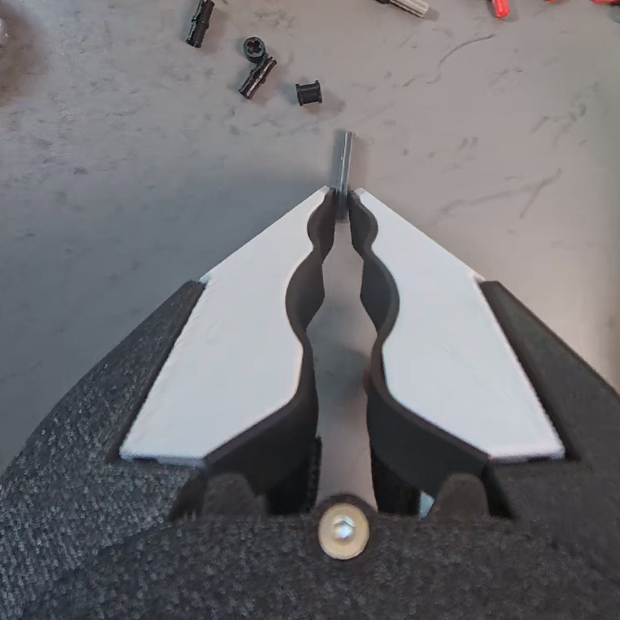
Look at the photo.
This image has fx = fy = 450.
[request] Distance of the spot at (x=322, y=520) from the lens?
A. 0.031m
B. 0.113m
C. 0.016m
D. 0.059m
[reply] D.
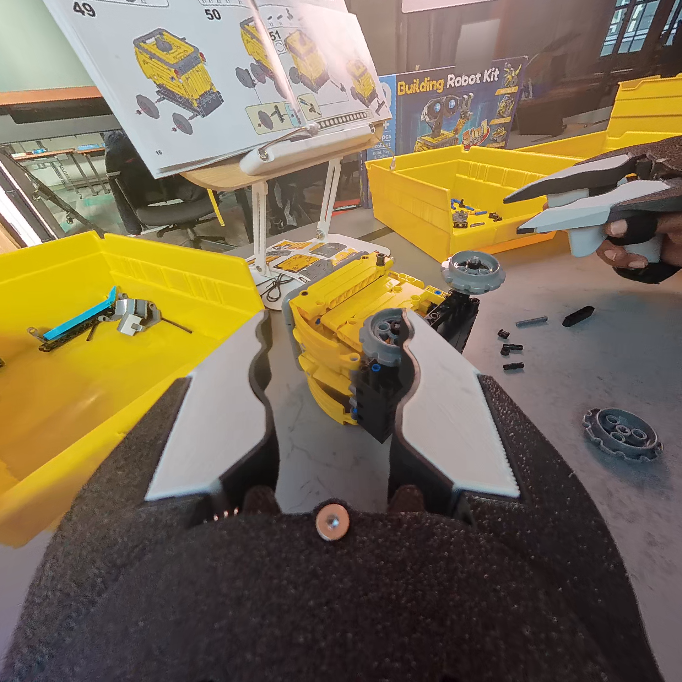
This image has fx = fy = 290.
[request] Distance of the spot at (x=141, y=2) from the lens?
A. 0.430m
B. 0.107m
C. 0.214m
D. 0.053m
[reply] C.
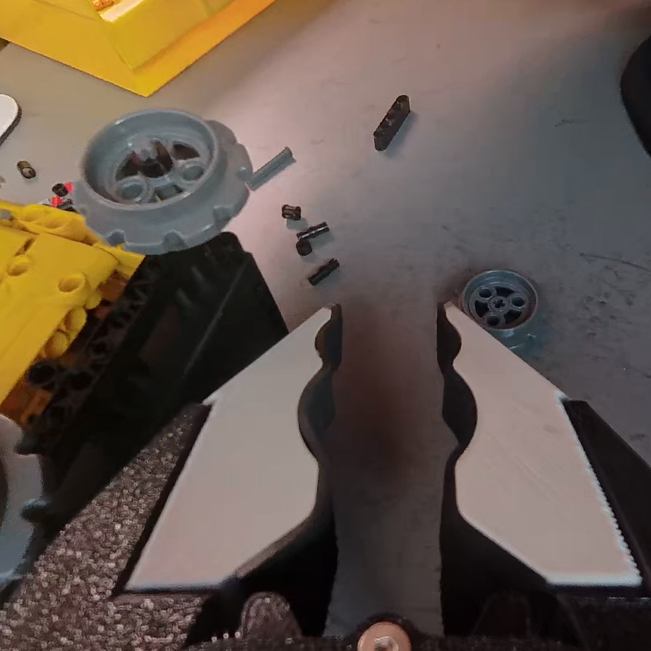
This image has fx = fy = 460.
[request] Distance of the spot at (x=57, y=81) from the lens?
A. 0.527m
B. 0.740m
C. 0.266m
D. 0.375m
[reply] D.
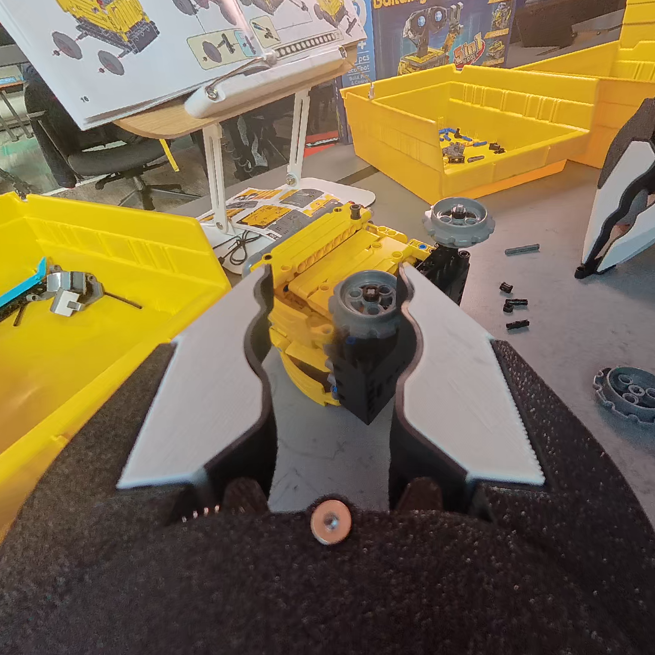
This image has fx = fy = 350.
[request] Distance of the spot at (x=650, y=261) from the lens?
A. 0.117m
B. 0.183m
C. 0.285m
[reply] C.
